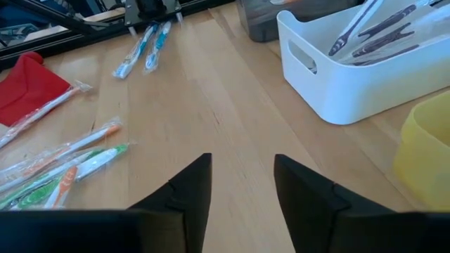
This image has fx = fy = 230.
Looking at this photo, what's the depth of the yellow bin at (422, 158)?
Roughly 0.16 m.

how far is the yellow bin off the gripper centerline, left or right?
Right: 0.13 m.

